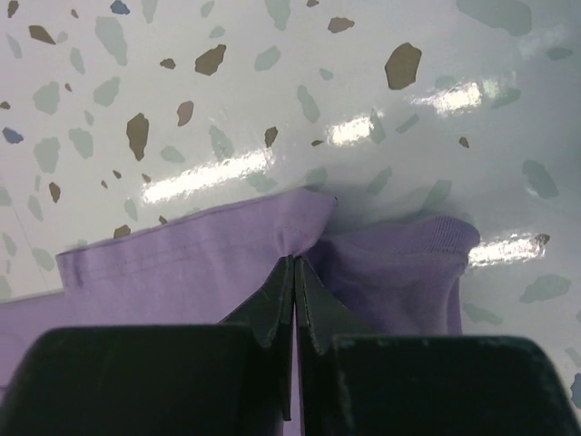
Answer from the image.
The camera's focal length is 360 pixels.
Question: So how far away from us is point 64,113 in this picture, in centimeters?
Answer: ~20.4 cm

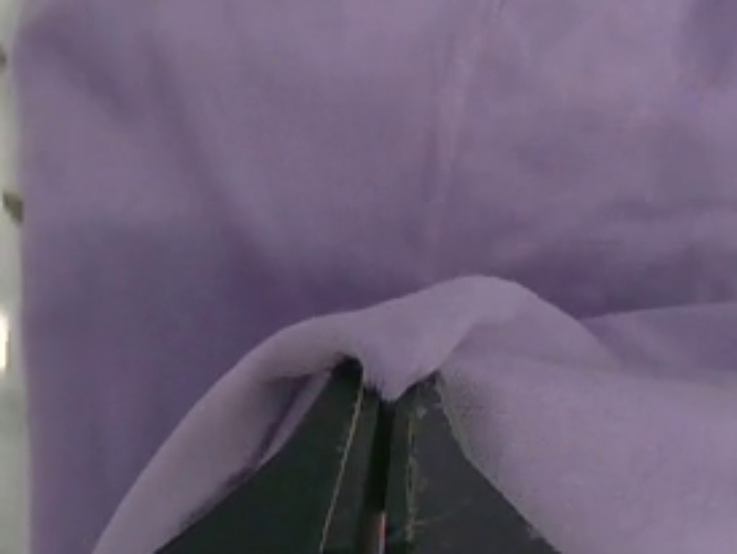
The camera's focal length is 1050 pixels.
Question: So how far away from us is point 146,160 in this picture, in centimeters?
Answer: ~25.5 cm

